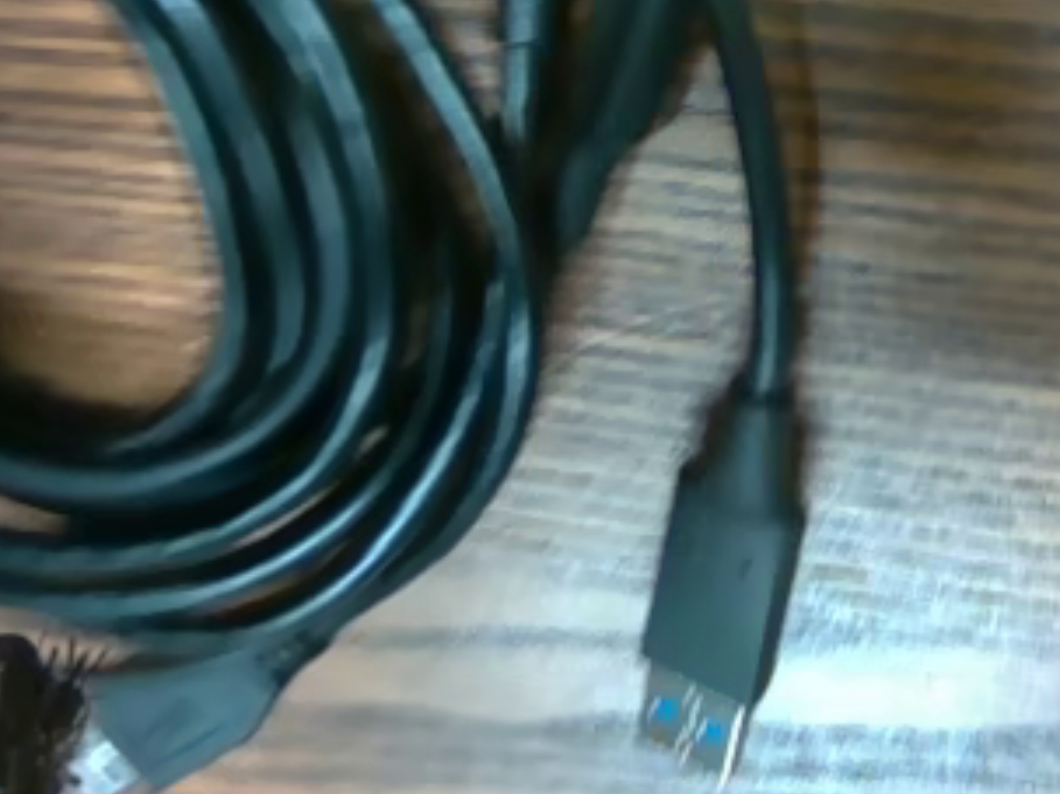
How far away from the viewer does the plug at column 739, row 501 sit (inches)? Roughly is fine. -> 5
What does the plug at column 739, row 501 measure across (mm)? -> 14
